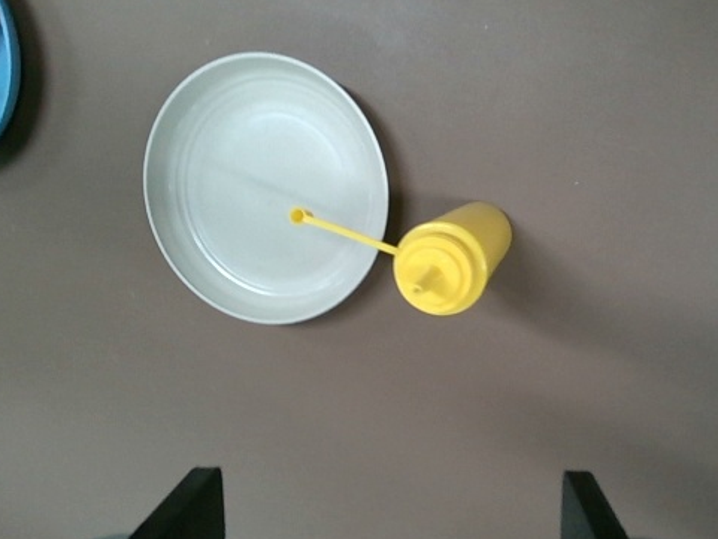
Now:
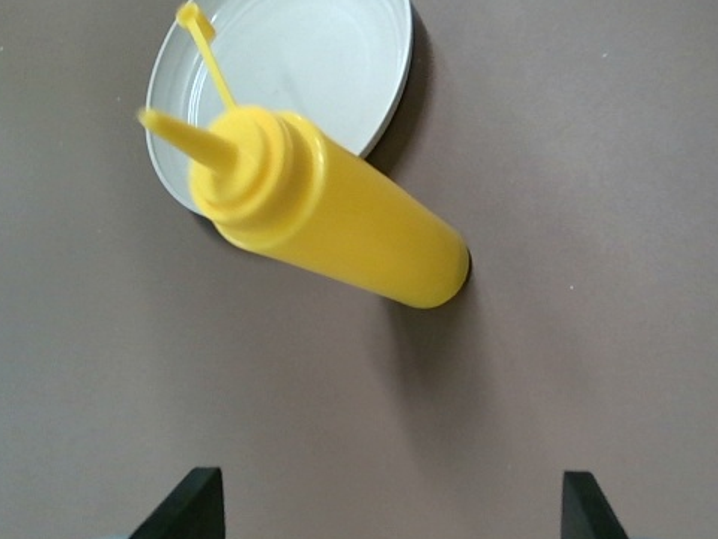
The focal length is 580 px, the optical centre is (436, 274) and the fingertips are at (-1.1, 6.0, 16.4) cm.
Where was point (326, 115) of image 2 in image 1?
[319, 192]
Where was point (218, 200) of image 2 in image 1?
[444, 300]
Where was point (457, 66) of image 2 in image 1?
[392, 102]
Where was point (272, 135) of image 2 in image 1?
[454, 251]
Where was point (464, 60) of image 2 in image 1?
[393, 92]
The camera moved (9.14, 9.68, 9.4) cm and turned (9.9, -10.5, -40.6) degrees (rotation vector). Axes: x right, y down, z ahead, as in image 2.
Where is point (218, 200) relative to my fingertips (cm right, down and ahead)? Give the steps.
Same point in image 1: (444, 300)
Lens distortion: small
With the camera's turn undone = (444, 300) rotated by (-9.9, 10.5, 40.6) degrees = (490, 431)
Disparity in x = 490 - 218 = 272 px
Pixels from centre = 490 - 436 = 54 px
Depth = (focal length * move right - pixels from centre * move ahead) / disparity = (580 * 9.14 - 54 * 9.4) / 272 = (5301.2 - 507.6) / 272 = 4793.6 / 272 = 17.6 cm
Right of the camera = (x - centre x) * depth / focal length = (218 - 436) * 17.6 / 580 = -6.6 cm
Down from the camera = (y - centre y) * depth / focal length = (200 - 274) * 17.6 / 580 = -2.2 cm
Offset = (right, down, depth) - fingertips = (-6.6, -2.2, 17.6) - (-1.1, 6.0, 16.4) = (-5.5, -8.2, 1.2) cm
Would the fingertips close on that exact spot? no
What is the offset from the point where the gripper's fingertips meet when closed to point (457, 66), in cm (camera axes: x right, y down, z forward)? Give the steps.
Same point in image 1: (392, 102)
Lens distortion: small
With the camera's turn undone = (392, 102) rotated by (-9.9, 10.5, 40.6) degrees = (577, 245)
Disparity in y = 245 - 66 = 179 px
Pixels from centre = 245 - 274 = -29 px
Depth = (focal length * move down - pixels from centre * move ahead) / disparity = (580 * 9.68 - (-29) * 9.4) / 179 = (5614.4 - (-272.6)) / 179 = 5887 / 179 = 32.9 cm
Right of the camera = (x - centre x) * depth / focal length = (457 - 436) * 32.9 / 580 = 1.2 cm
Down from the camera = (y - centre y) * depth / focal length = (66 - 274) * 32.9 / 580 = -11.8 cm
Offset = (right, down, depth) - fingertips = (1.2, -11.8, 32.9) - (-1.1, 6.0, 16.4) = (2.3, -17.8, 16.5) cm
Would the fingertips close on that exact spot? no
